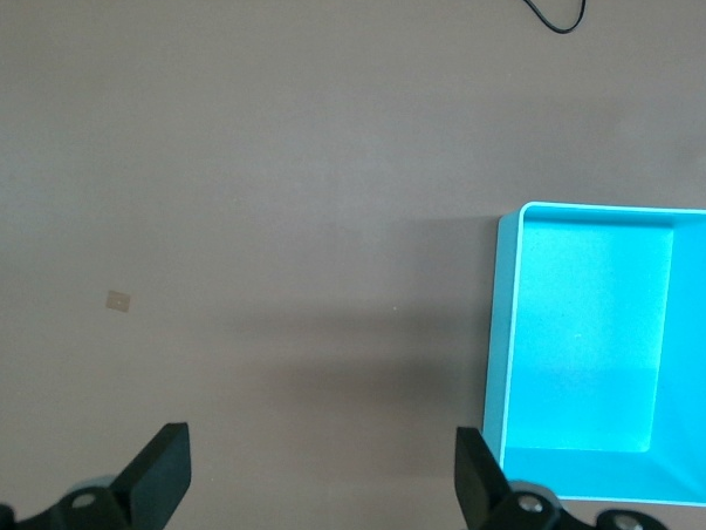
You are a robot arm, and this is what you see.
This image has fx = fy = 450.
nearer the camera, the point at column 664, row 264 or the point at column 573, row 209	The point at column 573, row 209.
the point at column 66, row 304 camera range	0.58 m.
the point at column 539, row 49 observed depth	0.55 m.
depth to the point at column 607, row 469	0.54 m.
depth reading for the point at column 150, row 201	0.57 m.
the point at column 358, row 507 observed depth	0.60 m.
